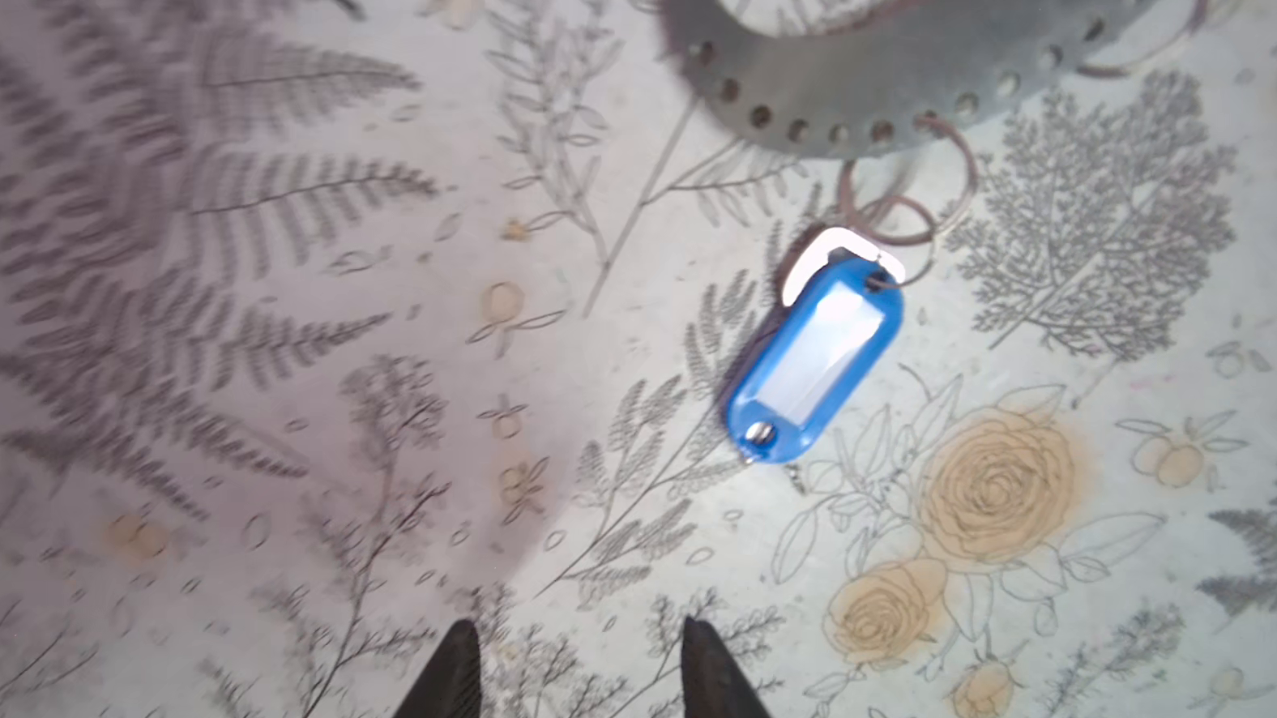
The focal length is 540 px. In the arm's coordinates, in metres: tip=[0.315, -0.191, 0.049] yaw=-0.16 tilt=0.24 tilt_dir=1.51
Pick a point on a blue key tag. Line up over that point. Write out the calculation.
Blue key tag: pixel (843, 322)
Going straight down, the gripper lands at: (583, 519)
Offset right in the image ≈ 0.057 m
Offset up in the image ≈ 0.047 m
Image right, in the arm's axes = (cos(yaw), sin(yaw)) = (cos(-0.16), sin(-0.16)) = (0.987, -0.159)
Image up, in the arm's axes = (-sin(yaw), cos(yaw)) = (0.159, 0.987)
Move = offset right × image right + offset up × image up = 0.057 × (0.987, -0.159) + 0.047 × (0.159, 0.987) = (0.064, 0.037) m
Target = tip + move = (0.315, -0.191) + (0.064, 0.037) = (0.379, -0.154) m
Length of the move = √(0.064² + 0.037²) = 0.074 m
Already lined up (within 0.02 m)? 0.074 ≥ 0.02, so no
